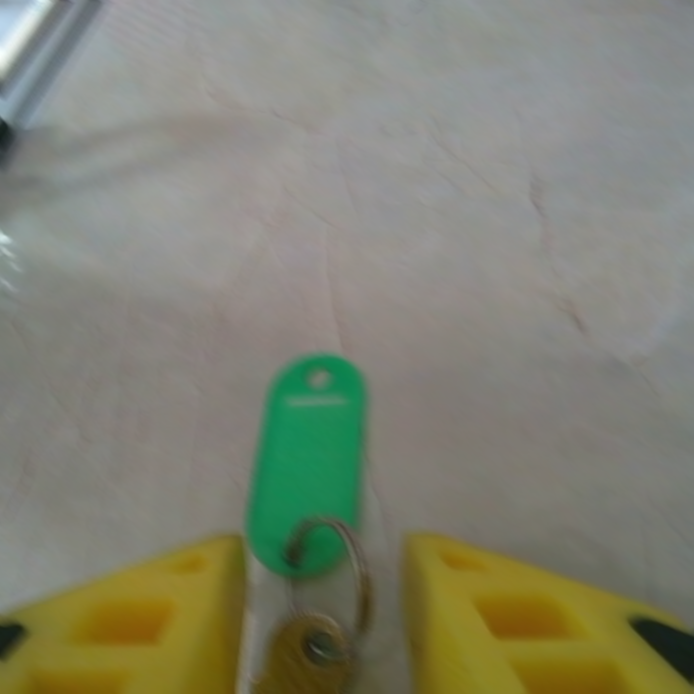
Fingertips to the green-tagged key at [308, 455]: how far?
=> 2.6 cm
